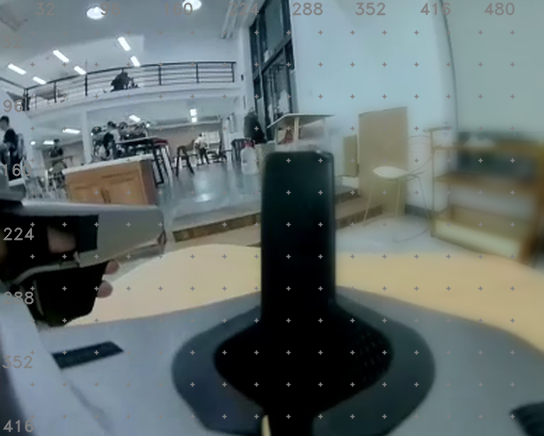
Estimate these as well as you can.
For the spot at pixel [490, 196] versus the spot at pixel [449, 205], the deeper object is the spot at pixel [449, 205].
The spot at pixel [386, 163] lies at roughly 176 centimeters from the camera.
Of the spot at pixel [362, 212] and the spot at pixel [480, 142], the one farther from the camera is the spot at pixel [362, 212].
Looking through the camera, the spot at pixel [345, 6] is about 153 centimeters away.
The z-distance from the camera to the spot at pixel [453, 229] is 110 centimeters.
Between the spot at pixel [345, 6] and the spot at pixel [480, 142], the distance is 211 centimeters.
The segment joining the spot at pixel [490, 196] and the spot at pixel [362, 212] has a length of 103 centimeters.
